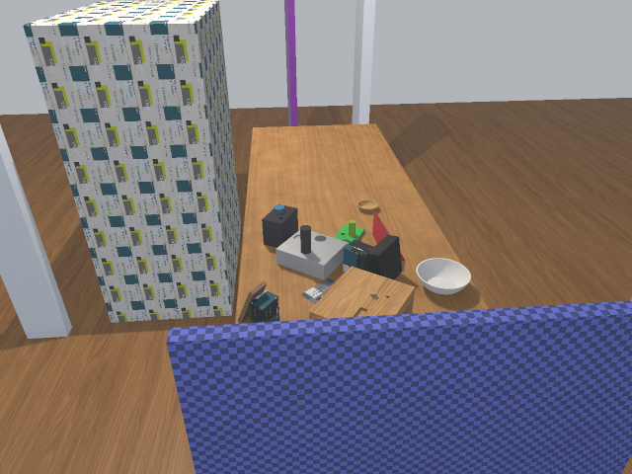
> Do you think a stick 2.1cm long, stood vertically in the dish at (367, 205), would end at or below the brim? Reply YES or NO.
NO
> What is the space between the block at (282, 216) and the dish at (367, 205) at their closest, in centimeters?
20.3
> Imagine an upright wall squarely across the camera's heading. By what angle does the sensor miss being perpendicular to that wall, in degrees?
59
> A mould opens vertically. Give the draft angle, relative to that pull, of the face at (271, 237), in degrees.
0
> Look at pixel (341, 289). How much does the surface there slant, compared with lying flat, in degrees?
0
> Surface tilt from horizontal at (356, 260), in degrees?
90
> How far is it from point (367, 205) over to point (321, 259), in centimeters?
36.2
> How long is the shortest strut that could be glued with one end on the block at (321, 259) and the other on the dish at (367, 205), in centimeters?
21.6
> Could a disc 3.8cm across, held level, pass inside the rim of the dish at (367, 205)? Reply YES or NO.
YES
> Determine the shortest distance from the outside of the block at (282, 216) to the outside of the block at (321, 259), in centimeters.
2.2
